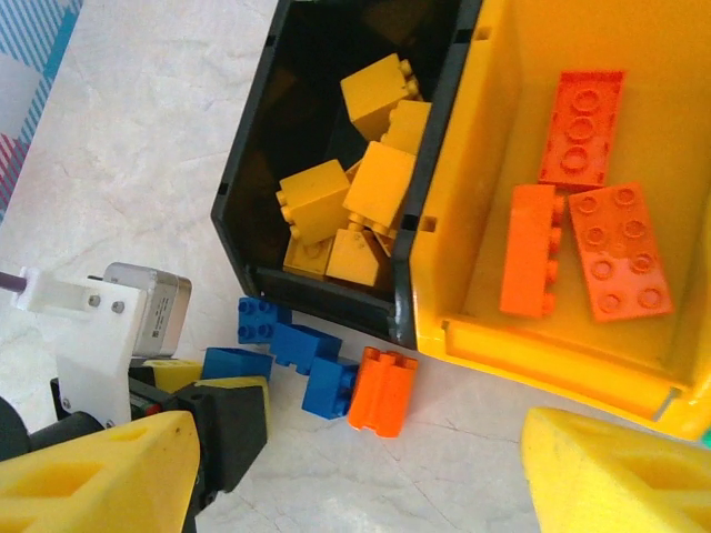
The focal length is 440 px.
To bring the yellow-orange plastic bin at <494, 144> to the single orange brick at <381, 391>, is the motion to the right or to the left in the image?
Answer:
left
The gripper won't move. Which way, right or left in this image, does the black open-top plastic bin at <250, 178> have to travel to get in line with it?
Answer:
right
Hey, if I want the gripper to keep clear of the yellow-orange plastic bin at <494, 144>, should it head down or up in the picture?
Answer:
down
Tell me if the yellow-orange plastic bin at <494, 144> is up or down from the single orange brick at <381, 391> in this photo.
Answer:
up
